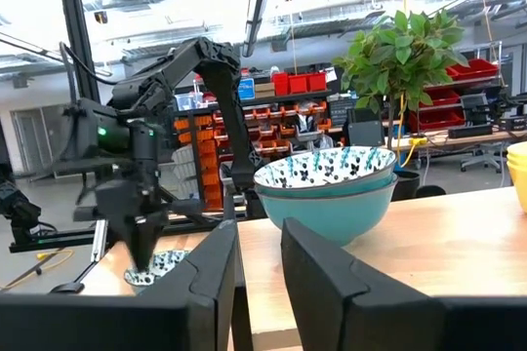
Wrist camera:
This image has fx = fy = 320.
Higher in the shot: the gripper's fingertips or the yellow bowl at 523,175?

the yellow bowl at 523,175

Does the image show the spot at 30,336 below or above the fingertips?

below

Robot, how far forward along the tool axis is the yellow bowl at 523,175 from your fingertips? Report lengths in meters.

0.16m

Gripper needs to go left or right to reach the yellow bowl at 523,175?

right

